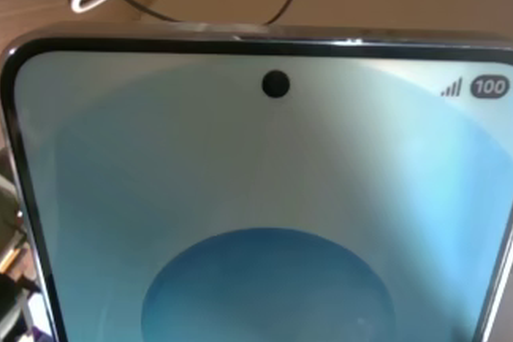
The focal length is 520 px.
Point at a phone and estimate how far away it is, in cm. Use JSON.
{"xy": [276, 174], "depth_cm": 6.9}
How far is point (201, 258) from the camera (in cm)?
7.5
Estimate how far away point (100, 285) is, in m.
0.077
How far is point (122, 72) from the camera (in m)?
0.064
